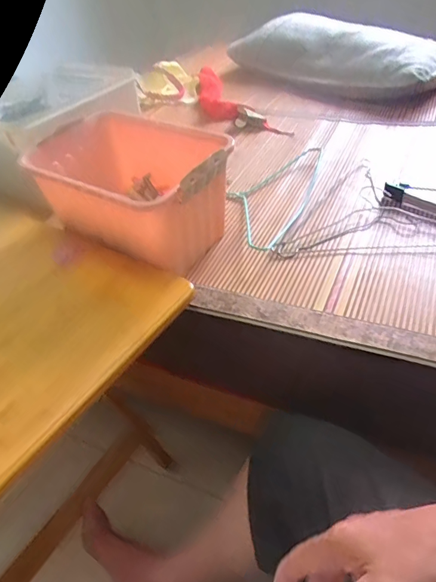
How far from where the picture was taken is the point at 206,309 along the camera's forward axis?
2.107 feet

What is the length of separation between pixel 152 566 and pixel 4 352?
45.6 cm

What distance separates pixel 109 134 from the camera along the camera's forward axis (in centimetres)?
75.9

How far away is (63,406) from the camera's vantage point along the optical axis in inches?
18.99

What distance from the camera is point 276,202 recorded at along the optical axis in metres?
0.855

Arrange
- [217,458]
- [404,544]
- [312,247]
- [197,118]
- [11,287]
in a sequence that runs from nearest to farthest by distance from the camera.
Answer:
[404,544]
[11,287]
[312,247]
[217,458]
[197,118]

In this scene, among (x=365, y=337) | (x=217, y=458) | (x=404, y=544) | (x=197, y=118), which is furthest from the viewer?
(x=197, y=118)

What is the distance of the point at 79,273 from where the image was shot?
2.136 ft

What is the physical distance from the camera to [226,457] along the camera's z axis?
916 millimetres

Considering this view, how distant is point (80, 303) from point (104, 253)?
106 millimetres

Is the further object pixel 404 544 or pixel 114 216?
pixel 114 216

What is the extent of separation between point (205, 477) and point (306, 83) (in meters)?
1.130

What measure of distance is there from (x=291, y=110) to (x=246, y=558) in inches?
45.81

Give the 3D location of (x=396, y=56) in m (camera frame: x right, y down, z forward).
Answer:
(0.481, -0.633, 1.130)

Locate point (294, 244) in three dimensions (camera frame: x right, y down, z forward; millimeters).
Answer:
(136, -82, 741)

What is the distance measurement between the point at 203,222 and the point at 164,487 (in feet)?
2.082

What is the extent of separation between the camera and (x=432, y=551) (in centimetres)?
29.3

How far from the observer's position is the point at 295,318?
1.966ft

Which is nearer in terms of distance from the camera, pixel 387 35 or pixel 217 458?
pixel 217 458

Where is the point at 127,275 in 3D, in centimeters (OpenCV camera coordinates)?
(-13.6, -2.3, 63.0)

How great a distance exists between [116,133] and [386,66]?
79.0 centimetres

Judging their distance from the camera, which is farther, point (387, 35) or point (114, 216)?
point (387, 35)

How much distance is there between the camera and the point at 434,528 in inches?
12.19
